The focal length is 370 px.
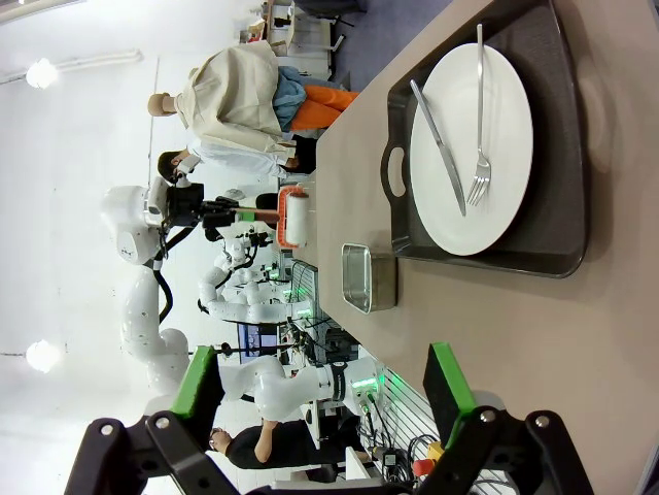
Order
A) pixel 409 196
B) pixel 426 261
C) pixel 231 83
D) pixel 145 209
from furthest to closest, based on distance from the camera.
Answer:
1. pixel 231 83
2. pixel 145 209
3. pixel 409 196
4. pixel 426 261

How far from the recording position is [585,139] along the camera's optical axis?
10.39 inches

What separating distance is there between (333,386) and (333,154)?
71.3 cm

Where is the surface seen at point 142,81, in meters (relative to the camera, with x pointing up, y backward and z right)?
(1.785, -3.265, -1.965)

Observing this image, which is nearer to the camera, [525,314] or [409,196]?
[525,314]

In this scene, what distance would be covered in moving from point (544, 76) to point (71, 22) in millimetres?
4782

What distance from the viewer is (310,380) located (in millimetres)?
1098

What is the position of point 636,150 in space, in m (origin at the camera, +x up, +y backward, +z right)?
(0.080, -0.211, 0.238)

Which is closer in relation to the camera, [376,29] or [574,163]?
[574,163]

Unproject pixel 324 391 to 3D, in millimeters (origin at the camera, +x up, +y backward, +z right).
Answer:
(-431, -1110, -18)

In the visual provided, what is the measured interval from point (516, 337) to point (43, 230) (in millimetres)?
4190

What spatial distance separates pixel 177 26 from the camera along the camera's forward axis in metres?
3.30

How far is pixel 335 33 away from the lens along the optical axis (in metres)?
3.98

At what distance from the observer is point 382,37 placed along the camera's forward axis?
2.87 metres

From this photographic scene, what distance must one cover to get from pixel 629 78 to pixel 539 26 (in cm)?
12.9

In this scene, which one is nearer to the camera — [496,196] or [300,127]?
[496,196]

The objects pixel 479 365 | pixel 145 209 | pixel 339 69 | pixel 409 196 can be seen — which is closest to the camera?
pixel 479 365

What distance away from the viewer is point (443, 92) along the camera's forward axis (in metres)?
0.45

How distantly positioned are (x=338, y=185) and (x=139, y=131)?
125.02 inches

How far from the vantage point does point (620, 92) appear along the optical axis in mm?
216

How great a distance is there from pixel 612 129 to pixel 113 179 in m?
3.94

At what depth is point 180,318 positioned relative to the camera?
11.589 ft

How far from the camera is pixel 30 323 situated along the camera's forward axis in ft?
9.96
